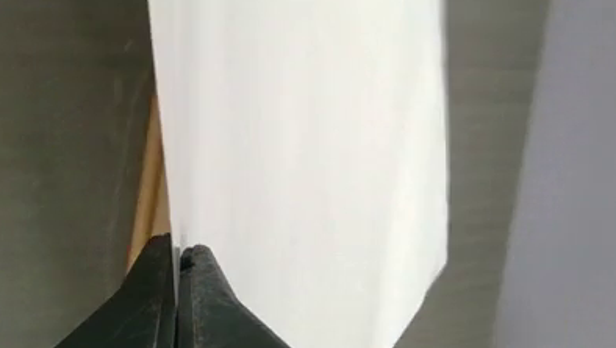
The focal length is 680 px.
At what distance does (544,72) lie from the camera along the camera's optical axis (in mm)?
618

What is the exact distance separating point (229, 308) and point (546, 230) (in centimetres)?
56.8

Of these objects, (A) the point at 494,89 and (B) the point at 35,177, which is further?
(A) the point at 494,89

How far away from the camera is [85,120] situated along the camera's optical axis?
35.6 cm

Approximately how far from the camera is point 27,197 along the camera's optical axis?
13.50 inches

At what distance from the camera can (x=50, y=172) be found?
0.349 m

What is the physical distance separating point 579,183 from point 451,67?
16.1cm

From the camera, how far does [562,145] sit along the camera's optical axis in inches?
24.13

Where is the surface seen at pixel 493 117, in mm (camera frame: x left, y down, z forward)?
(-147, -46, 583)

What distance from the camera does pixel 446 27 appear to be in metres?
0.524

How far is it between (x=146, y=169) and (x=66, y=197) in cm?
5.0

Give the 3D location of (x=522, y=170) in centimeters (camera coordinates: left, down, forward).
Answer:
(-18.3, -0.3, 62.8)

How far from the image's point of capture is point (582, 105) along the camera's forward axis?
601mm

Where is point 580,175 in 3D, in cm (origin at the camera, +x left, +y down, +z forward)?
(-22.2, 0.2, 60.3)

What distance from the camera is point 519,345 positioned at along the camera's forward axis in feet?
2.142

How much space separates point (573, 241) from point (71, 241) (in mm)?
431

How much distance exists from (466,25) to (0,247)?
37.6 cm

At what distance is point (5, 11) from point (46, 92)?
46 mm

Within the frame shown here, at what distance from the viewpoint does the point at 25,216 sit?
13.55 inches
